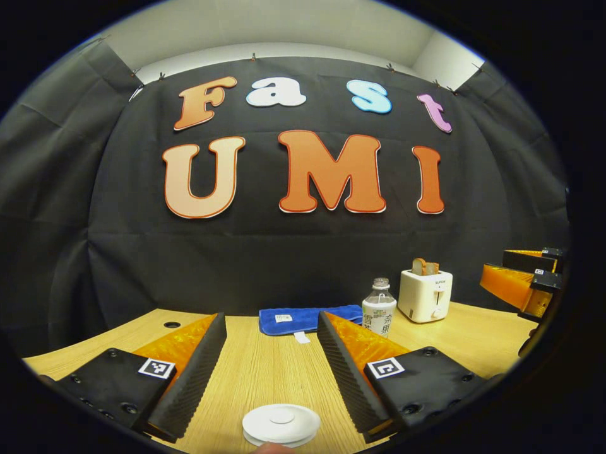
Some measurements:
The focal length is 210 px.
### What's the distance from my viewpoint to the spot at (x=246, y=330)?
53.9 centimetres.

### Figure out whether the spot at (x=127, y=173) or the spot at (x=148, y=324) is nearer the camera.
The spot at (x=148, y=324).

### What's the camera's distance to the spot at (x=237, y=330)?
53.6 centimetres.

